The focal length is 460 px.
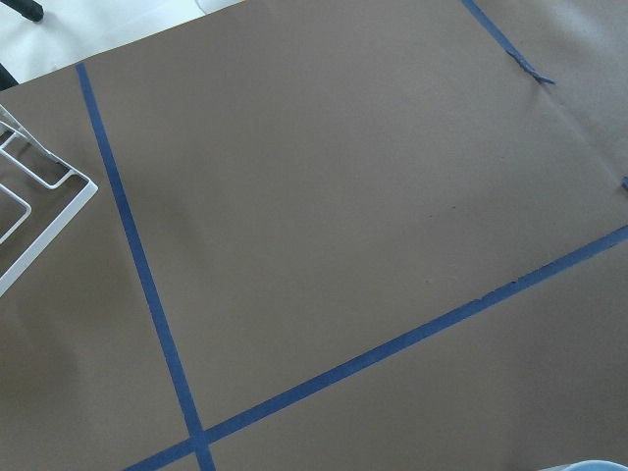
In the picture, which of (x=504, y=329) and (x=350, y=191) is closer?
(x=504, y=329)

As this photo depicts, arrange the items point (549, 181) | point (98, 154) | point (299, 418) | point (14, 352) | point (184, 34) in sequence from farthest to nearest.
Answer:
point (184, 34) → point (98, 154) → point (549, 181) → point (14, 352) → point (299, 418)

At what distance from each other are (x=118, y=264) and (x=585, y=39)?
0.493m

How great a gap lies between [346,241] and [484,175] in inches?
5.34

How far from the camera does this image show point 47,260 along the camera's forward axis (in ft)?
1.270

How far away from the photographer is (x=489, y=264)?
0.366 metres

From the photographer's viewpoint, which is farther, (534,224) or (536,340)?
(534,224)

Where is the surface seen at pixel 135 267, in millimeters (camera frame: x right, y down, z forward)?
(-149, 24, 381)

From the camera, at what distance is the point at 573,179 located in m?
0.392

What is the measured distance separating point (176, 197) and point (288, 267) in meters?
0.122

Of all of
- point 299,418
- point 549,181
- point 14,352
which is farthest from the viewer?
point 549,181

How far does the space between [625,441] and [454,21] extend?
404 millimetres

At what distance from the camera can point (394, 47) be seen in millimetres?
462

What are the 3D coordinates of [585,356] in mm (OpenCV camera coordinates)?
(199, 87, 334)

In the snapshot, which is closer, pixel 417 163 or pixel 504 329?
pixel 504 329

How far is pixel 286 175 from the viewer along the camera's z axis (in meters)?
0.409

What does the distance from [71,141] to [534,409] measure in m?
0.457

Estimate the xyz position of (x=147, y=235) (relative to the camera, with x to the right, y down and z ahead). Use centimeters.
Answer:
(-14.3, -0.2, 39.2)

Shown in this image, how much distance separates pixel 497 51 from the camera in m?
0.453

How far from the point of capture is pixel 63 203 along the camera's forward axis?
0.405 meters

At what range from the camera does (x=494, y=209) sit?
38.5cm

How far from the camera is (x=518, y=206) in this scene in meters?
0.385

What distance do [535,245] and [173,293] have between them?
29.6cm
